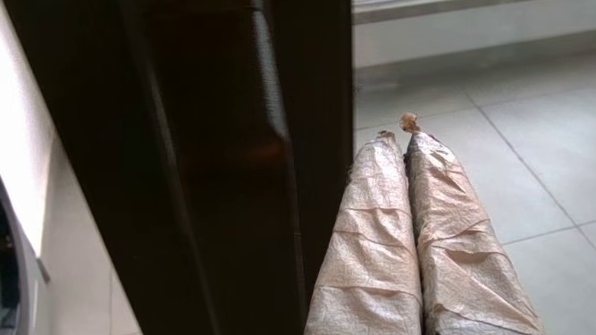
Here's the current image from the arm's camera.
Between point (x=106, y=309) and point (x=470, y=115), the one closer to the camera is point (x=106, y=309).
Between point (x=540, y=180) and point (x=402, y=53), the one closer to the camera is point (x=540, y=180).
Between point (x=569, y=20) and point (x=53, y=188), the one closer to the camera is point (x=53, y=188).
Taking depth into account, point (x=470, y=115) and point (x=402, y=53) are 1.0 ft apart.
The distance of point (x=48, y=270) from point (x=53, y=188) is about 0.8 ft.
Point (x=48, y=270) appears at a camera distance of 4.9 ft.
